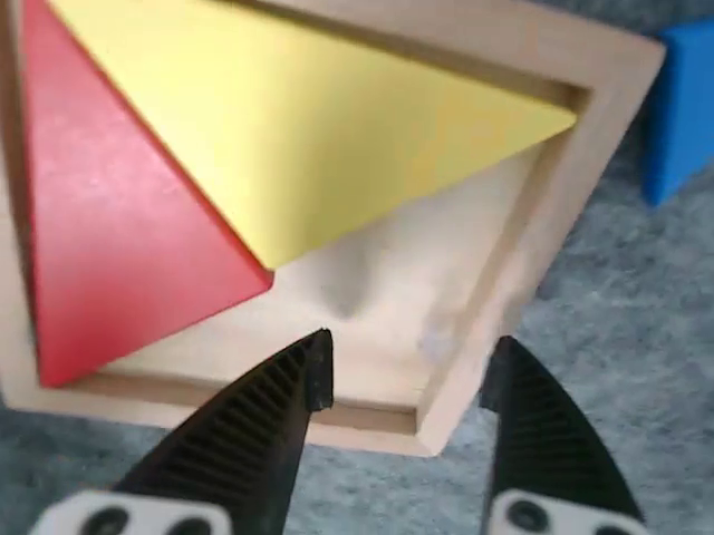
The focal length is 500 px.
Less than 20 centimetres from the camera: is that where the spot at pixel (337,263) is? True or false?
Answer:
true
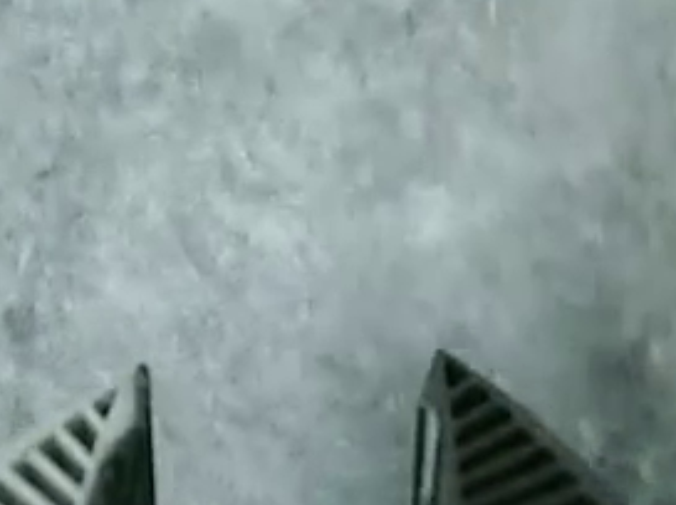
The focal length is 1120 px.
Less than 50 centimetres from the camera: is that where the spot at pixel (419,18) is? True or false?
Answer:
true
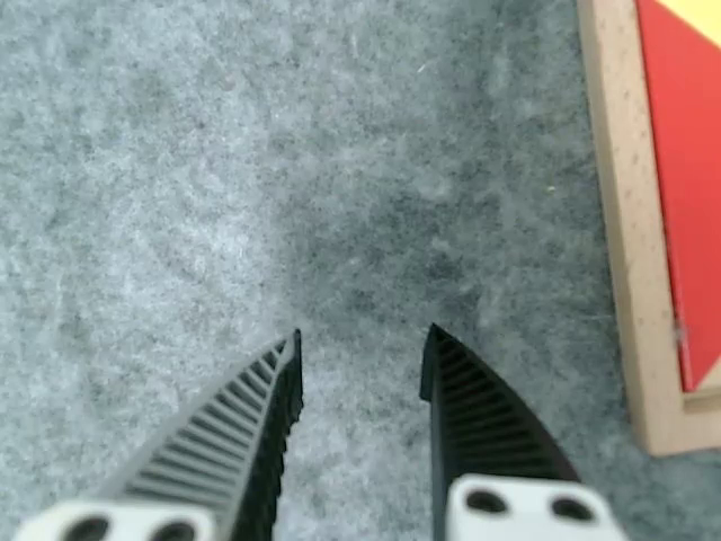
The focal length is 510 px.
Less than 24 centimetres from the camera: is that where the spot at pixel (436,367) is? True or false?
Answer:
true
